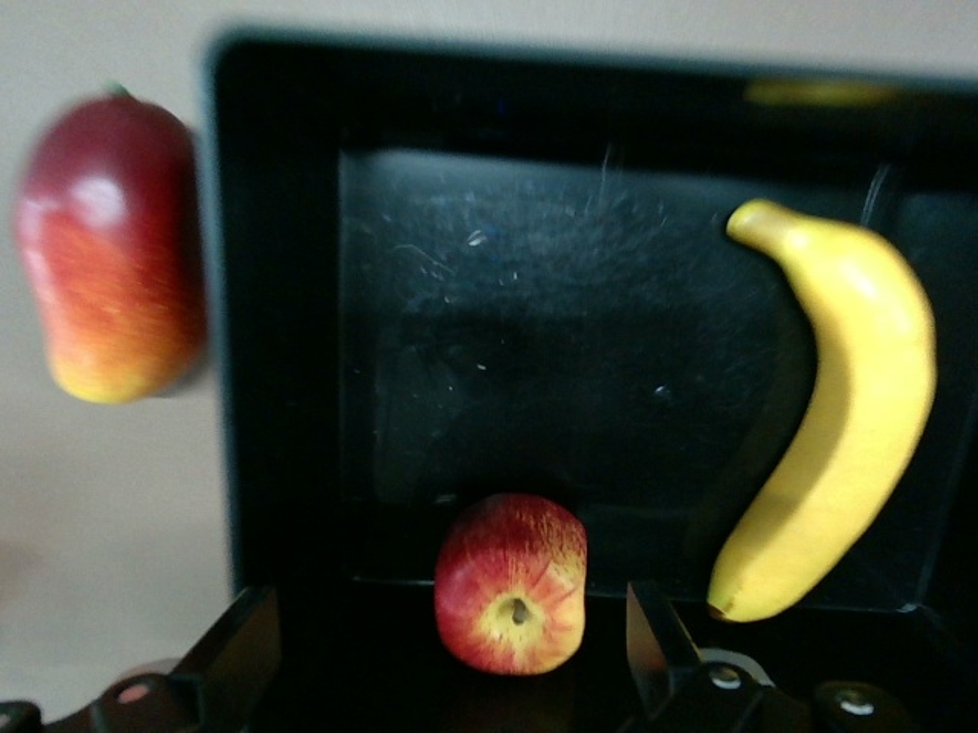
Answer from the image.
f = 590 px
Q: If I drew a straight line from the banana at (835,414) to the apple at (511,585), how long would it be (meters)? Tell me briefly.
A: A string stretched from the banana at (835,414) to the apple at (511,585) would measure 0.152 m.
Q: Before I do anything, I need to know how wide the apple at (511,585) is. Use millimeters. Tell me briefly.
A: In reality, the apple at (511,585) is 61 mm wide.
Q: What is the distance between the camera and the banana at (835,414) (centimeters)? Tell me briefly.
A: The distance from the camera to the banana at (835,414) is 24.7 cm.
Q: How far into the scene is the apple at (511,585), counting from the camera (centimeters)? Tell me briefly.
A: In this image, the depth of the apple at (511,585) is roughly 22.9 cm.
